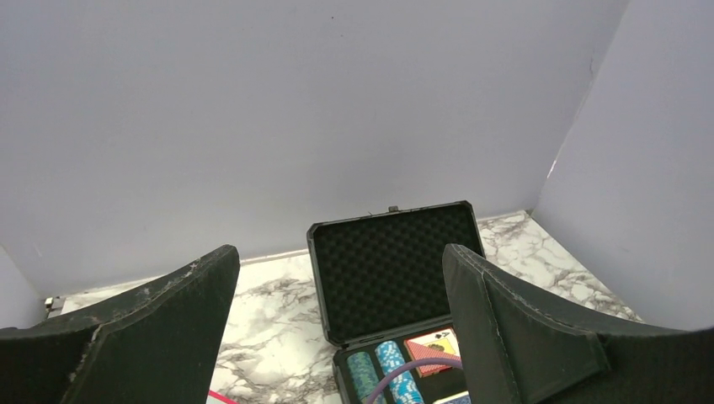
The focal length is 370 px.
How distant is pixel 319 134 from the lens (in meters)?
0.685

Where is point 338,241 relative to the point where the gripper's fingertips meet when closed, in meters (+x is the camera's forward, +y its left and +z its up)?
(0.509, 0.033, -0.046)

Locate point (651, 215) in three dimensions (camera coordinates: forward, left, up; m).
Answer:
(0.755, -0.609, -0.021)

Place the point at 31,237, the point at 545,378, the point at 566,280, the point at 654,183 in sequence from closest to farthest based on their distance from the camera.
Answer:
the point at 545,378 < the point at 31,237 < the point at 654,183 < the point at 566,280

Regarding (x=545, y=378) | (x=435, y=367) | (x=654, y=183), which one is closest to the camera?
(x=545, y=378)

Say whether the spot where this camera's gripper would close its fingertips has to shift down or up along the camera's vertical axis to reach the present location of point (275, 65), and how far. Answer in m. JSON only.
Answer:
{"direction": "up", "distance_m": 0.245}

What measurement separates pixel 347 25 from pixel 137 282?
64.3 centimetres

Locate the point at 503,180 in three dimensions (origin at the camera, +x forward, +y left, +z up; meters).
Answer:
(0.943, -0.372, 0.066)

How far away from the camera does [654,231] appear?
0.752m

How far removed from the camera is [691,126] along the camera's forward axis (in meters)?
0.662

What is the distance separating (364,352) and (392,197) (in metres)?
0.369

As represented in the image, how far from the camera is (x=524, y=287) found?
0.319 ft

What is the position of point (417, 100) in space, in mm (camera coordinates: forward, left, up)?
(710, -111, 206)

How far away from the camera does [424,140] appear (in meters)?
0.777

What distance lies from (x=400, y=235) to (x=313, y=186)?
0.206m

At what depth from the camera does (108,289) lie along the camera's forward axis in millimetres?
724

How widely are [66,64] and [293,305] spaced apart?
1.731 feet

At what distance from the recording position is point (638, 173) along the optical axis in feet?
2.516

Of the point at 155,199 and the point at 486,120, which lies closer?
the point at 155,199

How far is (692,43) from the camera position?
0.645 meters

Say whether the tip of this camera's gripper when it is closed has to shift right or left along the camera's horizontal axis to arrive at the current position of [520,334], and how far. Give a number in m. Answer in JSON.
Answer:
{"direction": "right", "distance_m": 0.044}

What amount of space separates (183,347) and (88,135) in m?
0.604

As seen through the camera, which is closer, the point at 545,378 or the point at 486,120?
the point at 545,378

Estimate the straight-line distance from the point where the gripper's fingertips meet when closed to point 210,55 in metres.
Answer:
0.513

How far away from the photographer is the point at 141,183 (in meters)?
0.629

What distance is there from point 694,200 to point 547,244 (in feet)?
1.029
